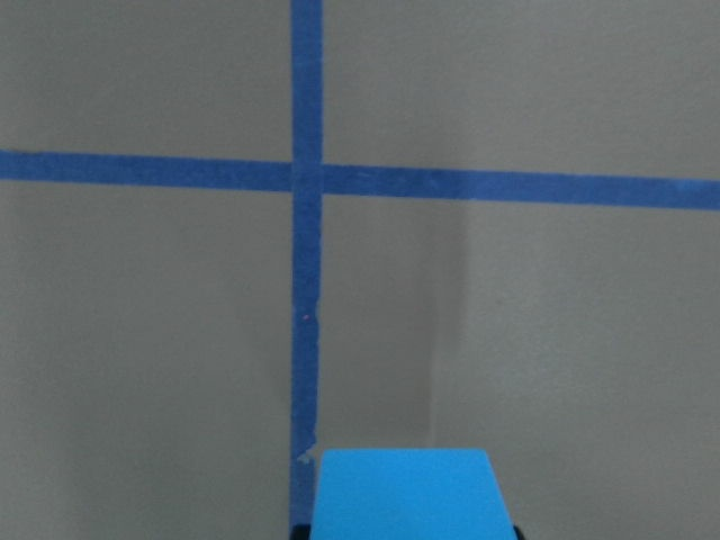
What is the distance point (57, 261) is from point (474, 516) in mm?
158

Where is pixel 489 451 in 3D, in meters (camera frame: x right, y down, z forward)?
(0.049, 0.070, 0.197)

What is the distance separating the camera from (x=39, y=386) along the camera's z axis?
0.193 metres

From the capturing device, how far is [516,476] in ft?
0.654

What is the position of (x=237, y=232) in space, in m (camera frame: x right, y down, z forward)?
(-0.042, -0.012, 0.179)

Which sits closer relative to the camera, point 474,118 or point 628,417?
point 474,118

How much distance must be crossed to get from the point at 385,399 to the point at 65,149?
0.141 m

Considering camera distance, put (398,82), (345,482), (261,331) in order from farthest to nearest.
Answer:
(261,331) > (398,82) > (345,482)

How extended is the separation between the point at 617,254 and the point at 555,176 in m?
0.036

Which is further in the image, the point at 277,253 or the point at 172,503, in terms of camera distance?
the point at 172,503

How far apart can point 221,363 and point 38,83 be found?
0.365ft

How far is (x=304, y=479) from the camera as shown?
202 millimetres

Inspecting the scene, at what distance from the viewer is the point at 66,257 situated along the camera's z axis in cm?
18.1

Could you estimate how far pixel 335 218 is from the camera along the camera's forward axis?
0.177m

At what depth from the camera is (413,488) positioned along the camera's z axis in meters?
0.137

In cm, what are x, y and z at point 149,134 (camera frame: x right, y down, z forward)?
(-7.0, -4.4, 17.1)

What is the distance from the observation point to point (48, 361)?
190 millimetres

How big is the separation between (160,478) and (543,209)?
6.87 inches

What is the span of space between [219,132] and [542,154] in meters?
0.107

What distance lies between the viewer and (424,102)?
0.168 metres

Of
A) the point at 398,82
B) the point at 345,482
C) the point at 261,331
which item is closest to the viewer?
the point at 345,482

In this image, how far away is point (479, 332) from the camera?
18.6cm
